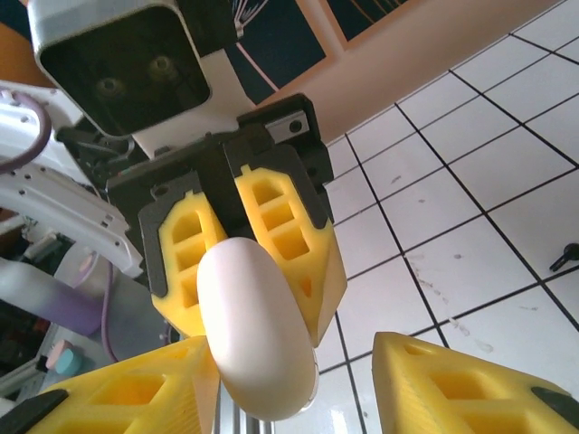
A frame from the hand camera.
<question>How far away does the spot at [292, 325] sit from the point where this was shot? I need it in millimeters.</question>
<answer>83 millimeters.</answer>
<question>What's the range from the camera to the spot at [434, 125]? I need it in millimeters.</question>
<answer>535 millimeters.</answer>
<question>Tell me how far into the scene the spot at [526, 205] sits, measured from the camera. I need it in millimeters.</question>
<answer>375 millimeters.</answer>
